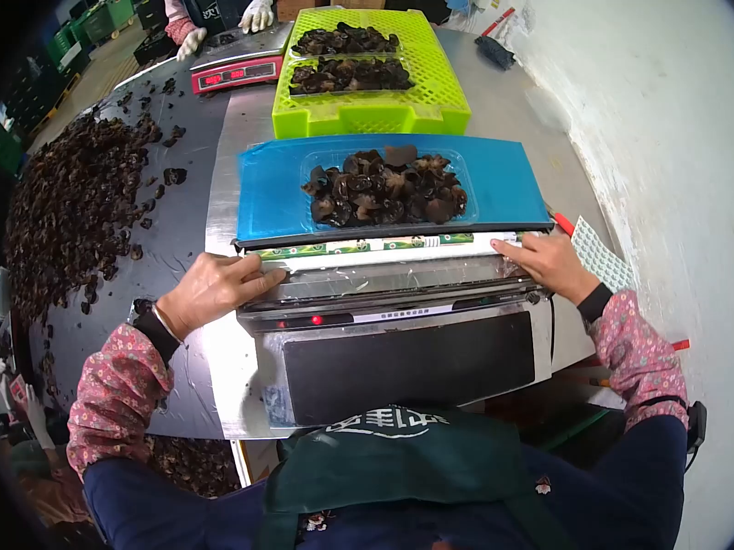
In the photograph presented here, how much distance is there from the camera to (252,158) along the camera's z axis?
394 millimetres

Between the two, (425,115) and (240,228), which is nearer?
(240,228)

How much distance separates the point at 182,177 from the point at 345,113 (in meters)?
0.451

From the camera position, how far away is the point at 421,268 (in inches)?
14.36

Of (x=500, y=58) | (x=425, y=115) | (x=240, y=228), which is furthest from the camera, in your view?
(x=500, y=58)

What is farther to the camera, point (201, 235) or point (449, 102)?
point (201, 235)

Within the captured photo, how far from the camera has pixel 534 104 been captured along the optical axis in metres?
0.680

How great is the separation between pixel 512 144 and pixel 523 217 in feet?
0.518

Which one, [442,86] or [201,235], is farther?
[201,235]

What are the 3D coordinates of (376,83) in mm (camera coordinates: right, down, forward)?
(9, -337, 413)

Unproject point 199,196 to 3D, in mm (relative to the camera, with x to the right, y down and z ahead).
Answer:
(-391, -178, 553)

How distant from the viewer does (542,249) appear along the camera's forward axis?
0.327 m

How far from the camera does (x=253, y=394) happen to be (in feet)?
1.511

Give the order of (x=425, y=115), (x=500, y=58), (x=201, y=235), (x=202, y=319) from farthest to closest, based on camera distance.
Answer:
1. (x=500, y=58)
2. (x=201, y=235)
3. (x=425, y=115)
4. (x=202, y=319)

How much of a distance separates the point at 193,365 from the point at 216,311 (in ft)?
0.934

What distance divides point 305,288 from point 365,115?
0.327m

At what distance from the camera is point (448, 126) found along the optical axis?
17.96 inches

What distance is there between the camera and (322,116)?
16.39 inches

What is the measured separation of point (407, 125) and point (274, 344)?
0.435 m

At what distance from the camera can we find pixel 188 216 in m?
0.541

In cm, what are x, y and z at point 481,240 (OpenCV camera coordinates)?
(16.2, -5.0, 37.6)

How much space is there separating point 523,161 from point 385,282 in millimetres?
340

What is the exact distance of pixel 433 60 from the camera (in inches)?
18.82
